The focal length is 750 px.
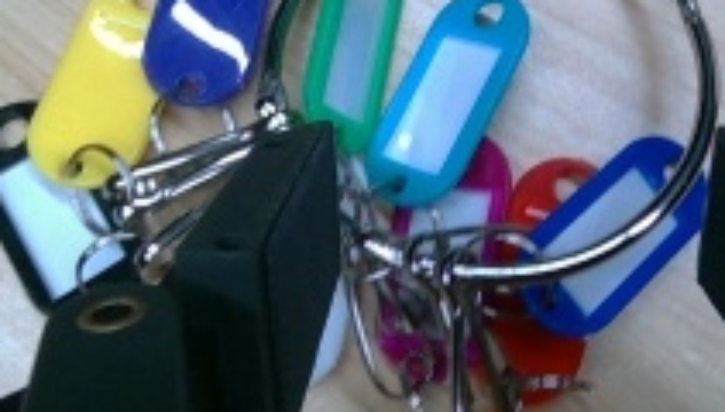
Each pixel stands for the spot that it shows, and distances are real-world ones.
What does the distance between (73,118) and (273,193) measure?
79 millimetres

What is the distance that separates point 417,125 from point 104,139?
0.058 m

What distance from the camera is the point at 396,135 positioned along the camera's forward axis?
0.142 metres

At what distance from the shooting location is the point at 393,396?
0.140m

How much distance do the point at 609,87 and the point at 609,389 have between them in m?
0.060

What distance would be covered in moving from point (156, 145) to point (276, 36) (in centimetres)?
3.1

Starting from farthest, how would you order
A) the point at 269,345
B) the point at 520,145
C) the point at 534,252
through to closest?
the point at 520,145 > the point at 534,252 > the point at 269,345

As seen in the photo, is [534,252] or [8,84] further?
[8,84]

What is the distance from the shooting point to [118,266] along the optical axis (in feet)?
0.474

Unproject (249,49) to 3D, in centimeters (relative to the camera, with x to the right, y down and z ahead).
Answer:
(-2.2, -3.1, 14.9)

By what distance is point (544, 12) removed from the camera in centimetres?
15.3

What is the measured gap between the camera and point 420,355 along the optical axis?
13.5 centimetres

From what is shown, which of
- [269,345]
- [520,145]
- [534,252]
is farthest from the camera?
[520,145]

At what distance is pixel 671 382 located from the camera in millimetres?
137

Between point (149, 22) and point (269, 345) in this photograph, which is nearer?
point (269, 345)

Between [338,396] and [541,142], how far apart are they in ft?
0.206

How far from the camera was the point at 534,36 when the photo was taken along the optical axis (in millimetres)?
152

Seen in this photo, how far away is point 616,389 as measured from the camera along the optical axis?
0.453 feet

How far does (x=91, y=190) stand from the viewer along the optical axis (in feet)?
0.480

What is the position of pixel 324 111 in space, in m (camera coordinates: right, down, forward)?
(-0.006, -0.017, 0.136)

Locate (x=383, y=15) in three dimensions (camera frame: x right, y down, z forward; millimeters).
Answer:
(4, -38, 149)
